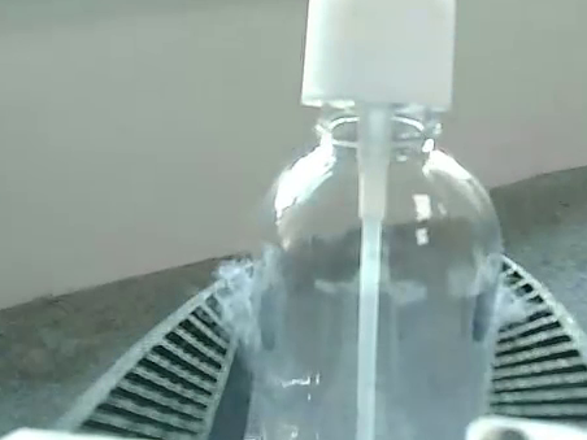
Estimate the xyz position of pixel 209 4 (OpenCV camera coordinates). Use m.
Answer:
(-0.061, -0.157, 0.421)

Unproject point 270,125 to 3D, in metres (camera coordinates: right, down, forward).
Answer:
(-0.018, -0.077, 0.472)

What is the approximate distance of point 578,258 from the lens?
0.440 meters

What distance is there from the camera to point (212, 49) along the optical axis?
1.424 ft

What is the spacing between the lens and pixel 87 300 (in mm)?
453

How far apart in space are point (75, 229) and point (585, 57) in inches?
18.98

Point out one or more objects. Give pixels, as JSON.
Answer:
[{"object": "bottle", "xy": [375, 291]}]

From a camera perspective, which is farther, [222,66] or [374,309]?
[222,66]

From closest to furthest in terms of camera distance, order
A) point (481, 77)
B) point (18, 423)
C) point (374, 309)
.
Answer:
1. point (374, 309)
2. point (18, 423)
3. point (481, 77)

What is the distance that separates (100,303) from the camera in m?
0.448

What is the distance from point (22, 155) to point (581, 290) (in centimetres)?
40.0

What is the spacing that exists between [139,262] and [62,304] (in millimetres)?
63

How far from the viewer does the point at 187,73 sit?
43.5 cm

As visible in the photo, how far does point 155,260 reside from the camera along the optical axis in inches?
18.90

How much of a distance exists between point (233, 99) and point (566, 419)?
0.398 m

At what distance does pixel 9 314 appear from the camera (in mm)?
444

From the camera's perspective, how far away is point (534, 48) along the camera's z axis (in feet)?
1.730

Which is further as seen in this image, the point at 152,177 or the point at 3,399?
the point at 152,177
